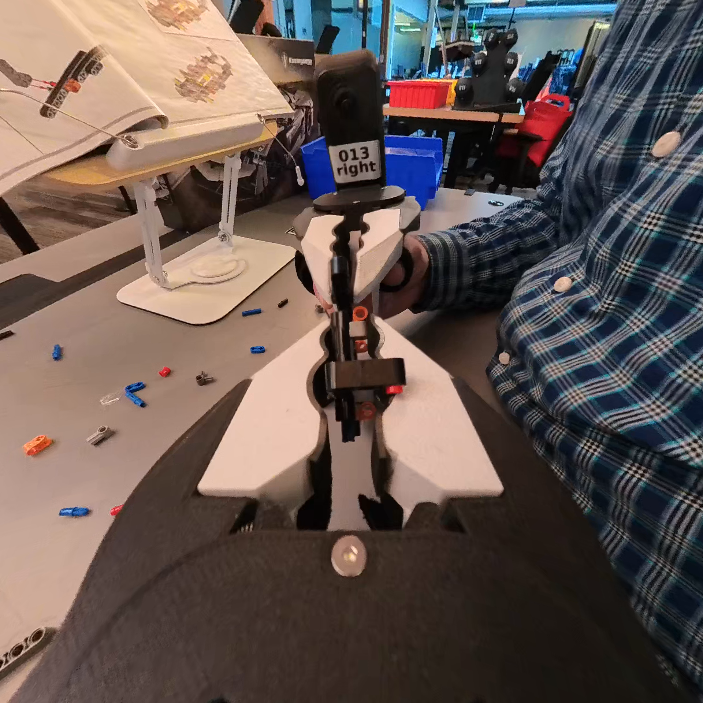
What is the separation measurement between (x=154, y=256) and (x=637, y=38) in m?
0.456

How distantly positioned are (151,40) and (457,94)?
1.747 meters

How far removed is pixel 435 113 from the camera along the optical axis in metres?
1.497

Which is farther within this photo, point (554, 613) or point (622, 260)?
point (622, 260)

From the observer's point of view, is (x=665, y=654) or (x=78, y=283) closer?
(x=665, y=654)

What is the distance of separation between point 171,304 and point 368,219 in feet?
0.998

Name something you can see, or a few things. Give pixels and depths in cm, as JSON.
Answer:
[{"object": "lego assembly", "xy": [361, 376], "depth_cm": 8.4}]

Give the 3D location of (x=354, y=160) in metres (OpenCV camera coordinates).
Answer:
(0.002, -0.152, 0.236)

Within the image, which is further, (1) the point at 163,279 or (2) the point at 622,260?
(1) the point at 163,279

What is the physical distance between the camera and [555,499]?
2.42 inches

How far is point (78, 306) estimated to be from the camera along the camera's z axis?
14.99 inches

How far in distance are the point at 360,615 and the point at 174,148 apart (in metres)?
0.374

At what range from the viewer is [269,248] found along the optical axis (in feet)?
1.625

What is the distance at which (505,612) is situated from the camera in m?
0.043

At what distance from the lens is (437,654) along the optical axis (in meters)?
0.039

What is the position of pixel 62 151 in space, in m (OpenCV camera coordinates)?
(-0.215, -0.149, 0.220)

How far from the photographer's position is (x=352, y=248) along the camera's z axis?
0.216 meters

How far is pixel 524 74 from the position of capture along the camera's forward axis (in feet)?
14.577
